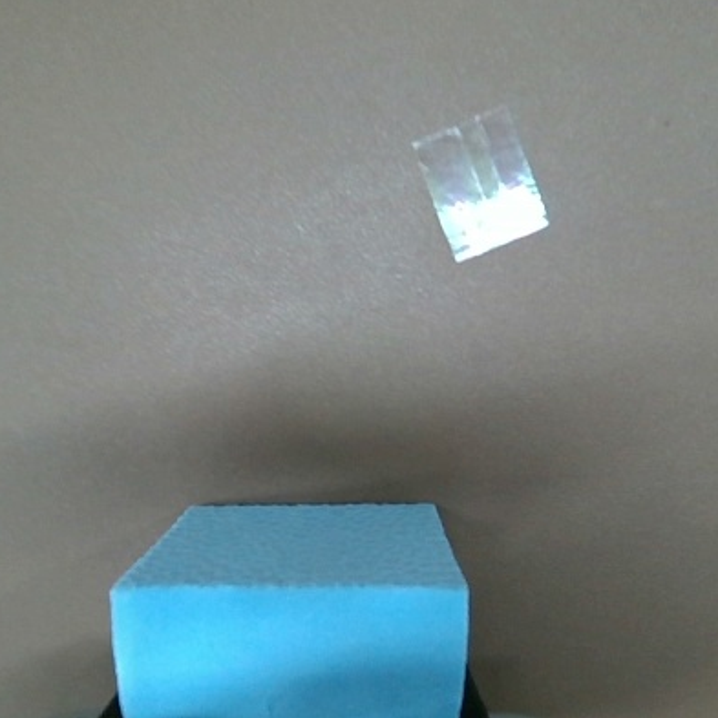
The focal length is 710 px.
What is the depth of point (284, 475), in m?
0.164
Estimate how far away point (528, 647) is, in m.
0.168
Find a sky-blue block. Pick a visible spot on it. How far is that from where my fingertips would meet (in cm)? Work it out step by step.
Where the fingertips would meet: pixel (306, 673), depth ≈ 16.4 cm
Sky-blue block: pixel (291, 636), depth ≈ 11.6 cm
Forward = object depth - fingertip depth = 11.6 - 16.4 = -4.8 cm
Right of the fingertips ≈ 0.1 cm
Down from the fingertips ≈ -2.4 cm
Total distance = √(forward² + right² + down²) = √((-4.8)² + 0.1² + (-2.4)²) = 5.4 cm
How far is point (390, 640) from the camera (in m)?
0.116
